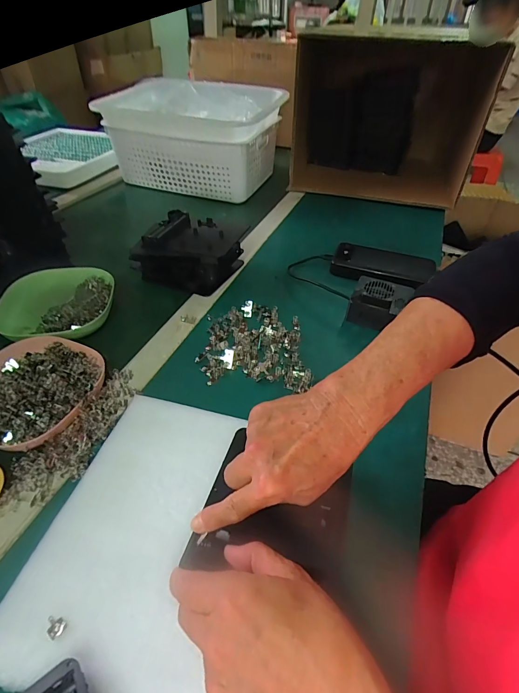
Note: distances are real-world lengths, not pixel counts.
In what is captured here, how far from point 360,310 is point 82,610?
41.2 cm

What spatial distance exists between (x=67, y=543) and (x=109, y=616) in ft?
0.215

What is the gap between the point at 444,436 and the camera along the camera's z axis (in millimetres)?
1190

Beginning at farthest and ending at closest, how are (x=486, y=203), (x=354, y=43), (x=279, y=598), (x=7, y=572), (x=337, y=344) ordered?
(x=486, y=203) → (x=354, y=43) → (x=337, y=344) → (x=7, y=572) → (x=279, y=598)

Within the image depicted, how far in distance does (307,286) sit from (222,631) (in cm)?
42.7

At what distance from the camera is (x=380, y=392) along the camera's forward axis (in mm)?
264

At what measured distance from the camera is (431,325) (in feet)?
0.906

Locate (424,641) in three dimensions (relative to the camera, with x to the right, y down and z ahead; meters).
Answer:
(0.126, 0.225, 0.270)

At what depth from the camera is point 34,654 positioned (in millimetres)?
225

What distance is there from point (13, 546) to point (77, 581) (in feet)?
0.227

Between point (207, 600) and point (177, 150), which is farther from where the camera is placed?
point (177, 150)

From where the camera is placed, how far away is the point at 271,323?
0.482m

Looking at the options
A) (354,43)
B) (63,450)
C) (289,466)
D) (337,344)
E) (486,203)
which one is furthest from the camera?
(486,203)

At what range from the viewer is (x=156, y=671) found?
8.80 inches

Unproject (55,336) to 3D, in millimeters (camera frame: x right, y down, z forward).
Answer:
(-247, -12, 429)

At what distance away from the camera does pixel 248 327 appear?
18.67 inches

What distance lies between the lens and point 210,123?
668 millimetres

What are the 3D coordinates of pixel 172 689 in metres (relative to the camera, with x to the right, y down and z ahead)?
(-0.054, 0.211, 0.218)

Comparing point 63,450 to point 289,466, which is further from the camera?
point 63,450

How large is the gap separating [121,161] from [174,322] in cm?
54.6

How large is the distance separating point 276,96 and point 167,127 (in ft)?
0.878

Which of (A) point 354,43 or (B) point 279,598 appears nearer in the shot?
(B) point 279,598

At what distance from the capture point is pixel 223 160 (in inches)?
28.16
